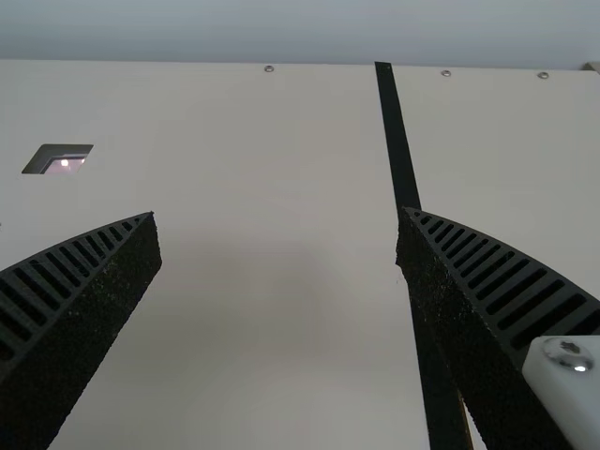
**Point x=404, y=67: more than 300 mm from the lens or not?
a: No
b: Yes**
b

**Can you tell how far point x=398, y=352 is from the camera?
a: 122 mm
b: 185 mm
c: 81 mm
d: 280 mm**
d

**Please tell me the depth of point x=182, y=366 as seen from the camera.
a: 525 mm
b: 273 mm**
b

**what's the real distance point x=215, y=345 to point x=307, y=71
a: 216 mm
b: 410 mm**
b

